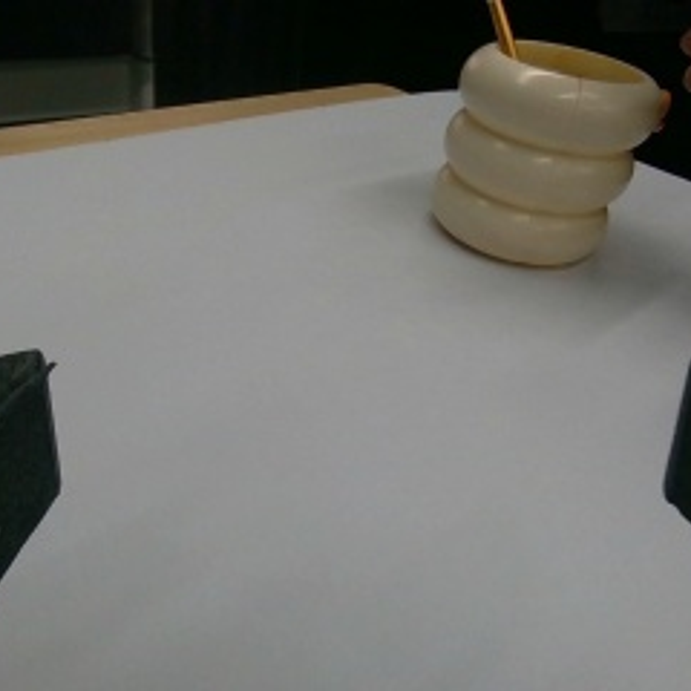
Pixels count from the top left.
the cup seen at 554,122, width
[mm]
About 97mm.
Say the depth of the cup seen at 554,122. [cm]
About 29.2cm.
